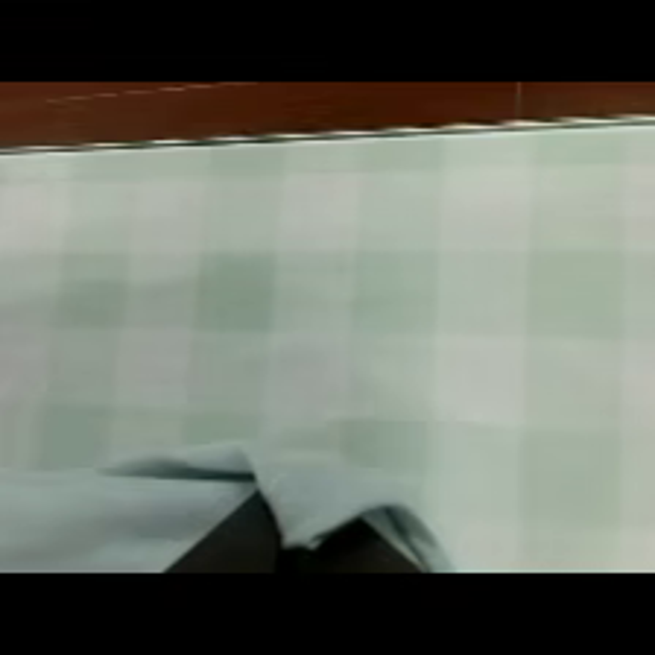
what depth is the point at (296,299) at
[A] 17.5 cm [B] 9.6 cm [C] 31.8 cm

C

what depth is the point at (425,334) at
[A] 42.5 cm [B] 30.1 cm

B

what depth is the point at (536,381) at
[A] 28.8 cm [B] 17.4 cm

A

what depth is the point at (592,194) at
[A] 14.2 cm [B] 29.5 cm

B

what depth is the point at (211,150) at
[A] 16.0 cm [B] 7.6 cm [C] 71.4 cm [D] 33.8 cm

D

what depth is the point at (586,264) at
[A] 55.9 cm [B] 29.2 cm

B

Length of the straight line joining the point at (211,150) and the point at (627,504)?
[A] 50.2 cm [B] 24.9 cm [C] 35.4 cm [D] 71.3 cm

B

